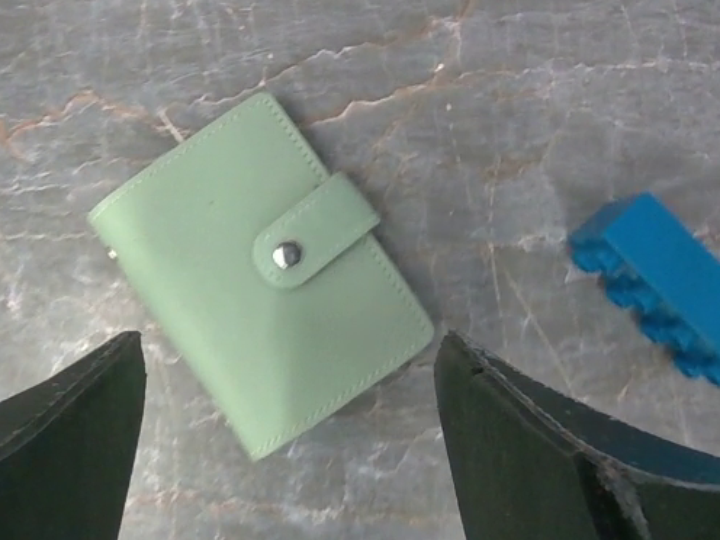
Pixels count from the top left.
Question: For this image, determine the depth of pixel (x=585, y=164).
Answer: 22.6 centimetres

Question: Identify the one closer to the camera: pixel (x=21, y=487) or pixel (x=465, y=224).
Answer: Pixel (x=21, y=487)

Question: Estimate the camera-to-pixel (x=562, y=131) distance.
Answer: 22.6 centimetres

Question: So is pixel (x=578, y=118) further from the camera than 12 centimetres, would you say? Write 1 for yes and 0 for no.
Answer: 1

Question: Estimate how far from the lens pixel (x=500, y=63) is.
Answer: 22.6 centimetres

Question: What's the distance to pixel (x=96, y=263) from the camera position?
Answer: 22.4 centimetres

